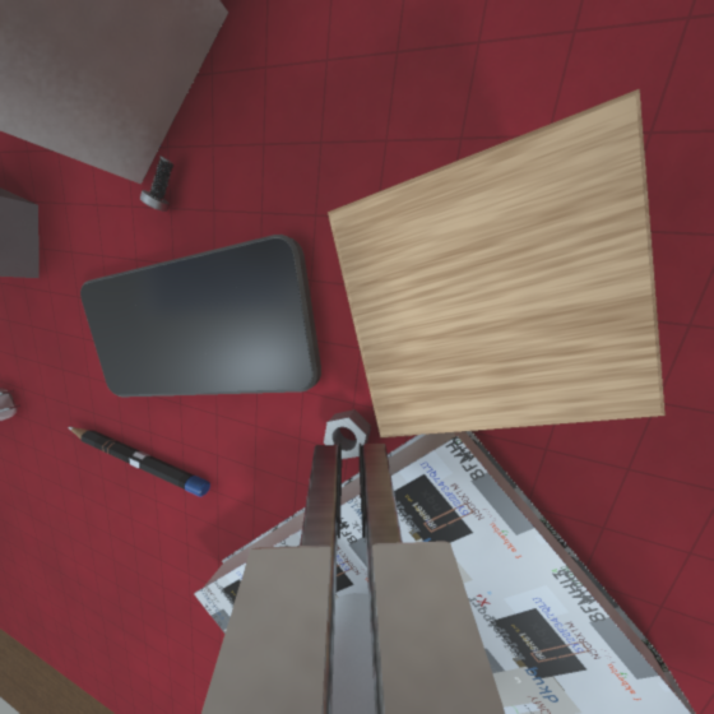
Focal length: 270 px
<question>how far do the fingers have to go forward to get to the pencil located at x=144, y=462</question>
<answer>Looks like 54 millimetres.</answer>
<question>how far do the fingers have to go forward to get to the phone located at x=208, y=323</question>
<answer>Looks like 55 millimetres.</answer>
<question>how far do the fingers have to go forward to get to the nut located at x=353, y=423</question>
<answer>Looks like 17 millimetres.</answer>
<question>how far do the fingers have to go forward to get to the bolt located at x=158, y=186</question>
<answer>Looks like 79 millimetres.</answer>
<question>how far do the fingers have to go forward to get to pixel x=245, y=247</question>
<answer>Looks like 55 millimetres.</answer>
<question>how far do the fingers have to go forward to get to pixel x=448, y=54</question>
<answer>Looks like 51 millimetres.</answer>
